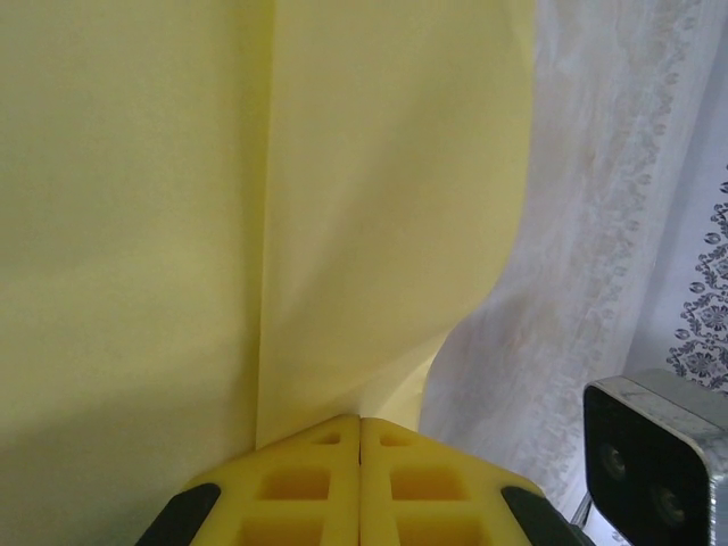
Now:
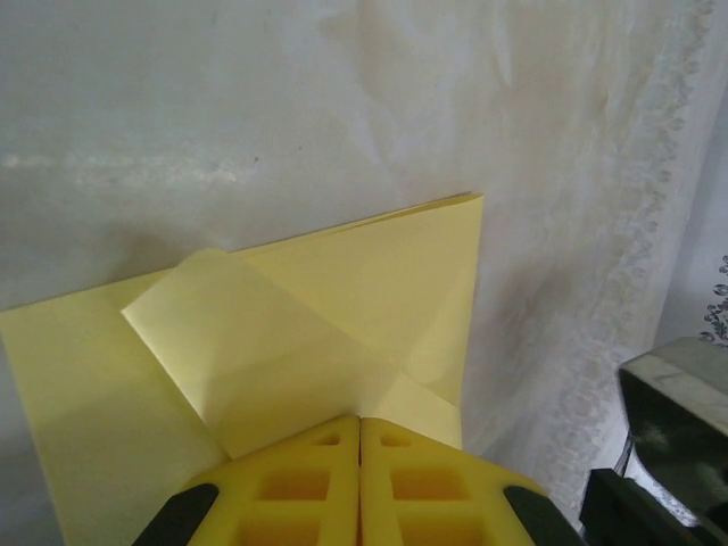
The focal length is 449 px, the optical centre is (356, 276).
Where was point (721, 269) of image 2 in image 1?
[682, 314]
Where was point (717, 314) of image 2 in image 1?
[678, 357]
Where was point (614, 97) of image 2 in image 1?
[600, 154]
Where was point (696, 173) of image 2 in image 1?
[661, 225]
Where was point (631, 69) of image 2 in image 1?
[614, 132]
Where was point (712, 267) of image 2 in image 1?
[674, 313]
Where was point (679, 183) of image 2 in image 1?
[647, 233]
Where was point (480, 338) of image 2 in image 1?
[482, 361]
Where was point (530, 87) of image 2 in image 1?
[537, 143]
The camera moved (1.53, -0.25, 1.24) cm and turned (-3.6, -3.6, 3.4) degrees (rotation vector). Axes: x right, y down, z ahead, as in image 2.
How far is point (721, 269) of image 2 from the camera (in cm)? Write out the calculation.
In image 1: (682, 314)
Lens distortion: small
Without the rotation = (682, 314) rotated by (3.6, 3.6, -3.4) degrees = (727, 266)
Parallax in x = 727 - 721 = 6 px, too small to triangulate
Estimated depth: about 49.8 cm
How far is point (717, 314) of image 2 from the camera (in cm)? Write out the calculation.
In image 1: (678, 357)
Lens distortion: small
Without the rotation = (678, 357) rotated by (3.6, 3.6, -3.4) degrees = (724, 311)
Parallax in x = 724 - 717 = 7 px, too small to triangulate
Estimated depth: about 50.8 cm
